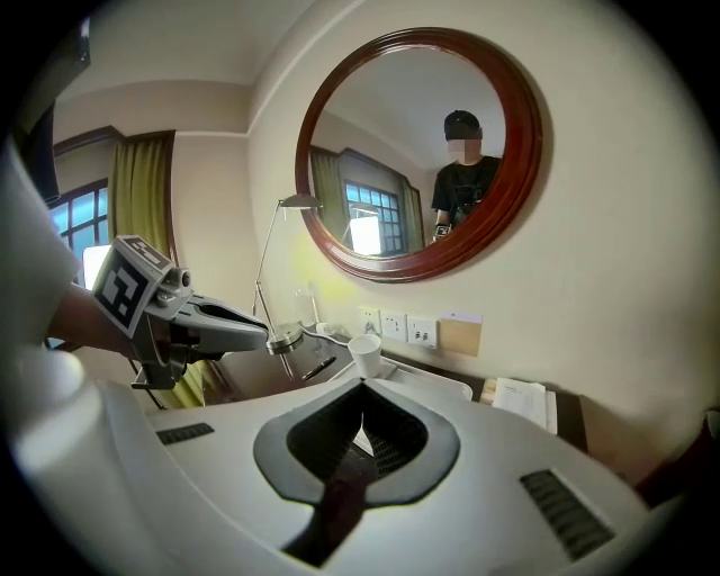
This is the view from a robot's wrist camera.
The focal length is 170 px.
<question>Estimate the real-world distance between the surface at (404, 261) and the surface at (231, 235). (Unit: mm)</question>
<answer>1264mm</answer>
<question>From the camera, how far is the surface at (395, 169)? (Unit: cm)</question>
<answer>36.1cm</answer>
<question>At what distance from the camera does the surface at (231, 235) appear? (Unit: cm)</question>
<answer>101.2cm</answer>
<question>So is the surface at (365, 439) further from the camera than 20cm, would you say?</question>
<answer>Yes</answer>
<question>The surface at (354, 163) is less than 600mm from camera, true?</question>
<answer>Yes</answer>
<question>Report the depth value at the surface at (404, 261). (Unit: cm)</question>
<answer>41.2cm</answer>
